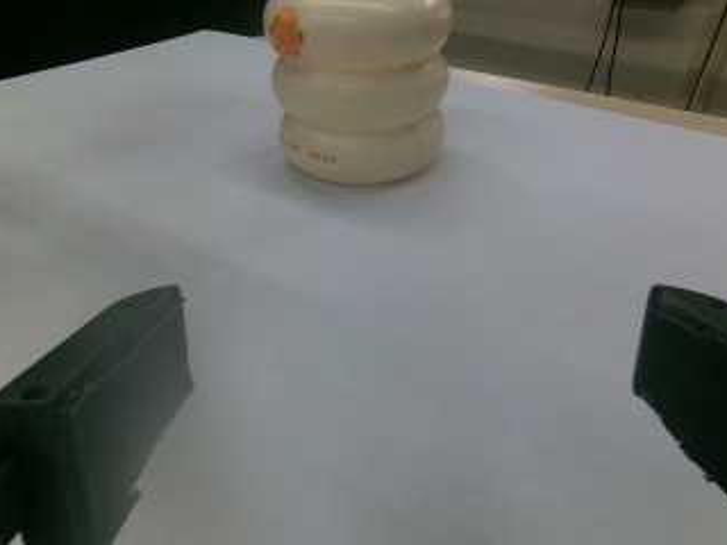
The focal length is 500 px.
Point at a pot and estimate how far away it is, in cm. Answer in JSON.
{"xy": [362, 96], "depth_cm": 25.3}
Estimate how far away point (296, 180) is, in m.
0.30
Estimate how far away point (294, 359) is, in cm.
18.5
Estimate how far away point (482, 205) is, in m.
0.27
